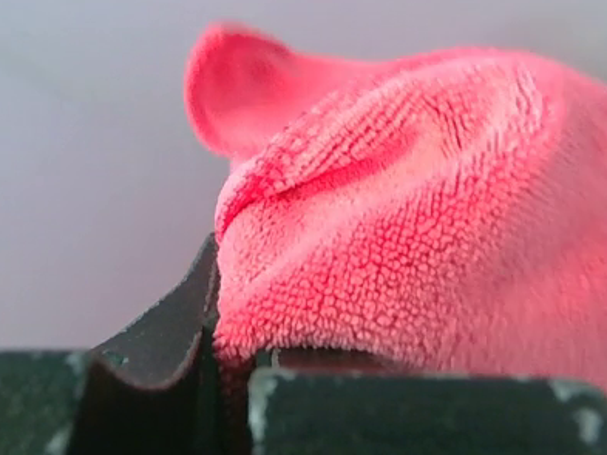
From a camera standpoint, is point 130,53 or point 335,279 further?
point 130,53

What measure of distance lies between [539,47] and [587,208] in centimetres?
27.2

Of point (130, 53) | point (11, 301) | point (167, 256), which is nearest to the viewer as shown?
point (11, 301)

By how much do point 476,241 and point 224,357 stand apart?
4.0 centimetres

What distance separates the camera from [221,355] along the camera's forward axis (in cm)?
8.1

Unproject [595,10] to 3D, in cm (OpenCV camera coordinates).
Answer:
(15.6, -11.7, 31.9)

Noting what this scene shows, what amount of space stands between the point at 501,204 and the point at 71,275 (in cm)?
26.2

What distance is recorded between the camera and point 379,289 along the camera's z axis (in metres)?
0.09

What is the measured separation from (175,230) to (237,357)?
29.9 cm

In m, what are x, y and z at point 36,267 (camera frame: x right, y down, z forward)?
(-0.131, 0.020, 0.294)

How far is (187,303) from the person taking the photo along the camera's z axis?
101 mm

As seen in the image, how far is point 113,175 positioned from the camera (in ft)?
1.14

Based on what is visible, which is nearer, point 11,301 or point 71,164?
point 11,301

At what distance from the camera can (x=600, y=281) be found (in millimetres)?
102

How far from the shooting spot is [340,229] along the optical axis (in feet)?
0.30

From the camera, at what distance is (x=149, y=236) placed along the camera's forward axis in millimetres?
353

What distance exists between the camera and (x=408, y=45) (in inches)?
13.17

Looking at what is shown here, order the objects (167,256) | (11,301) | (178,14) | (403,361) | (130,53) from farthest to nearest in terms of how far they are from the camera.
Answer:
(167,256) → (130,53) → (178,14) → (11,301) → (403,361)

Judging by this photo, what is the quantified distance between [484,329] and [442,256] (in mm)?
13

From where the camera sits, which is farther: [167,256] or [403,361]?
[167,256]

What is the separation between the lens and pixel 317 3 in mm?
305

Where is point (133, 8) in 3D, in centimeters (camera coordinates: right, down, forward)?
(-8.7, -11.3, 30.0)
